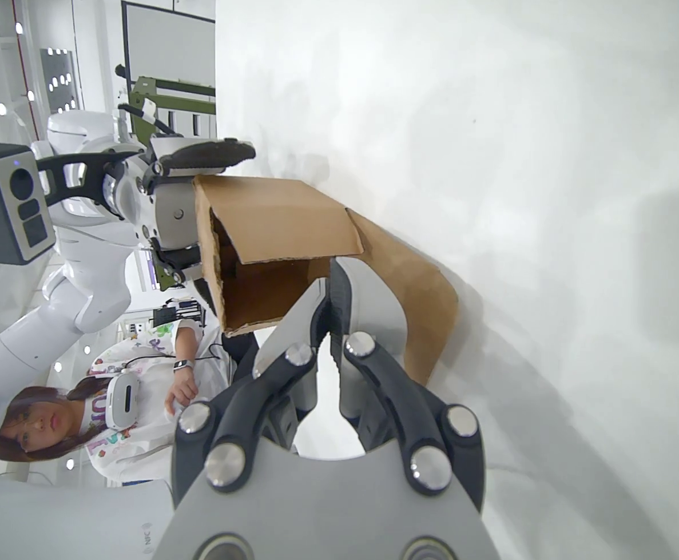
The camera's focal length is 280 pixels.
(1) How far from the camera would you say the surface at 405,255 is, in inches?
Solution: 5.0 inches
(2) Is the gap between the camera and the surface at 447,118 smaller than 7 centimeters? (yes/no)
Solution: no
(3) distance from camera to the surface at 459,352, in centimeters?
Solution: 10.8 centimeters
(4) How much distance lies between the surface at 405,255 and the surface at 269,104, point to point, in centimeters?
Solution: 23.1 centimeters
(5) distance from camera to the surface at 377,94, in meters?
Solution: 0.127 meters
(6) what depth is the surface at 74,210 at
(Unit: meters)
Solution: 0.274 meters
